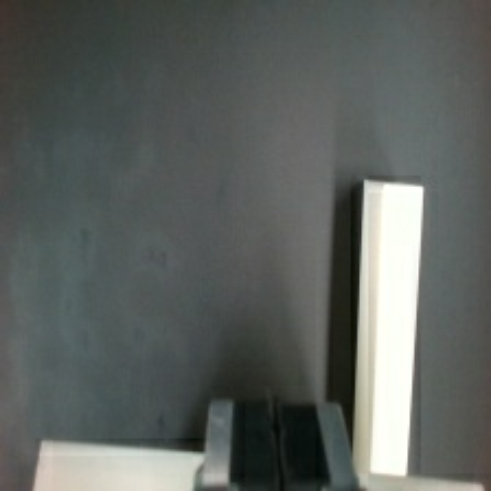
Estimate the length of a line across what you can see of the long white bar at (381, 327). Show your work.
Physical span ~ 3.2 cm
Opposite edges: (358, 327), (415, 329)
Apparent span = sqrt((415 - 358)**2 + (329 - 327)**2) = 57 px
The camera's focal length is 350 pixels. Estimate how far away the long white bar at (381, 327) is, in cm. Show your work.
Distance = focal length * physical span / apparent span = 350 * 3.2 / 57 = 19.6 cm
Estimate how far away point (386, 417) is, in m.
0.19
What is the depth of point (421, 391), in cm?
22.2
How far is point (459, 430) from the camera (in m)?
0.23
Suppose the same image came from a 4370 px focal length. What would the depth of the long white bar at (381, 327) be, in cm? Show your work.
Distance = focal length * physical span / apparent span = 4370 * 3.2 / 57 = 245.3 cm
